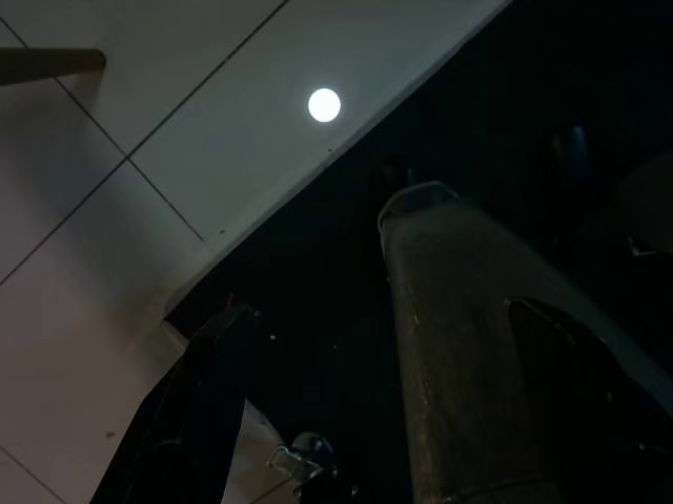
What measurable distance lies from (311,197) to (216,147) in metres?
0.160

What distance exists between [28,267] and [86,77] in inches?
12.58

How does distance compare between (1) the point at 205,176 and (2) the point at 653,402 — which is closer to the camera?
(2) the point at 653,402

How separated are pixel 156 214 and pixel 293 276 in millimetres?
234

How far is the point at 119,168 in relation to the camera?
0.650 metres

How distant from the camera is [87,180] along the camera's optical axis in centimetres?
65.4

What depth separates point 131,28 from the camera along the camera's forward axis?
597 millimetres

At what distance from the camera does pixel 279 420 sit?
2.401 ft

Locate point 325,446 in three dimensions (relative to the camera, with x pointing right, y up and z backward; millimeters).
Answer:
(-25, -329, -716)

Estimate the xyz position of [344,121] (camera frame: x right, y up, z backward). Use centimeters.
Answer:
(0.6, 18.8, -62.5)

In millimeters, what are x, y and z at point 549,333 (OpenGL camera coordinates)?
(45, -18, -92)

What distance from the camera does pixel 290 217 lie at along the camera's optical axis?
2.160 feet

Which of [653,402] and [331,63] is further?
[331,63]

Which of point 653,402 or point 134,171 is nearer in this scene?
point 653,402

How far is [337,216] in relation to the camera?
0.656 m

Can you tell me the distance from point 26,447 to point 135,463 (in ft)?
3.122

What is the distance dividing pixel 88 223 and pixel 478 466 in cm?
72.1

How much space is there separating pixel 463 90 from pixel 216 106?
35.6 cm

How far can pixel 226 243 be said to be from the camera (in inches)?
26.40

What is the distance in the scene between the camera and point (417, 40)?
590 millimetres

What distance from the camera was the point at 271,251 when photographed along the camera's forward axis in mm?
671
